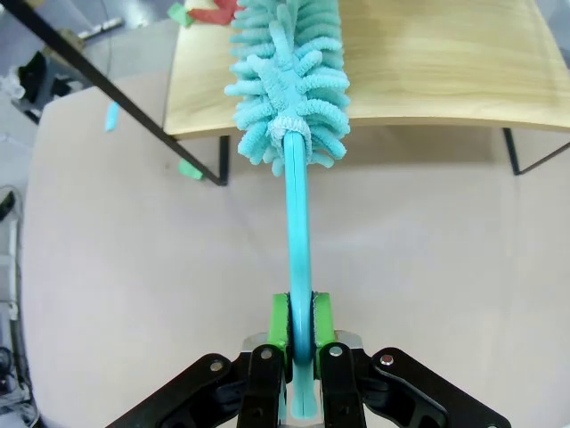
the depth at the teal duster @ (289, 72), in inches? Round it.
Looks like 6 inches.

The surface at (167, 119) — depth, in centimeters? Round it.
25 centimeters.

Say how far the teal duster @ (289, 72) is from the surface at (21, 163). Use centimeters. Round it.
My estimate is 223 centimeters.

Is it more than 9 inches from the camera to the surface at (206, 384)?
No

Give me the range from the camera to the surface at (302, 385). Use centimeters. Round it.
Around 13 centimeters.

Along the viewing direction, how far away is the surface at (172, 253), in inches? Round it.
Approximately 16 inches.

